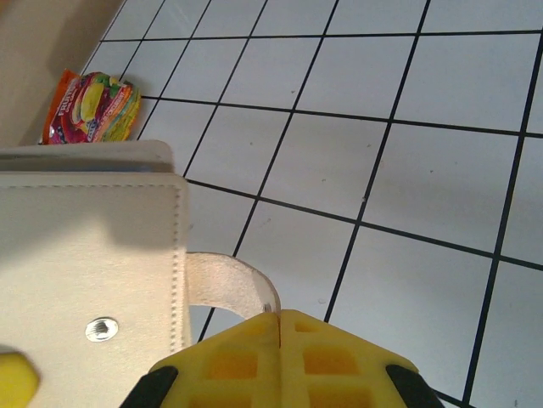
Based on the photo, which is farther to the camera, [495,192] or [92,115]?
[92,115]

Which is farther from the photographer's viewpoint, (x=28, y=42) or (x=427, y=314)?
(x=28, y=42)

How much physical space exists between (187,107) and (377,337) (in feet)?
1.08

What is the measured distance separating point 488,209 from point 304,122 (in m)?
0.18

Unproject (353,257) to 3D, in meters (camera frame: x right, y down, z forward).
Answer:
(0.066, 0.040, 0.269)

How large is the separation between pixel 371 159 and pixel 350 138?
1.16 inches

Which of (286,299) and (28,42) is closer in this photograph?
(286,299)

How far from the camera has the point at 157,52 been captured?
18.95 inches

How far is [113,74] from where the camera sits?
1.655 feet

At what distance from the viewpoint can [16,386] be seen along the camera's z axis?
0.10 meters

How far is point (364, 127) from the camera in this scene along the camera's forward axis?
1.011 feet

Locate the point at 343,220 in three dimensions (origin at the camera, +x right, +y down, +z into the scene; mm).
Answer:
(61, 11, 284)

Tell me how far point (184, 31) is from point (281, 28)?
160 mm

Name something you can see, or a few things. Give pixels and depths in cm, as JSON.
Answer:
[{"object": "snap socket", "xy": [102, 327], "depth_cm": 10.6}]

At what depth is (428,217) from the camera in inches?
10.18

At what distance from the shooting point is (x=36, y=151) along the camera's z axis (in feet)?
0.30

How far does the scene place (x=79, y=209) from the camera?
0.10 metres

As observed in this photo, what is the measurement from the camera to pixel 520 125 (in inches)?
10.12
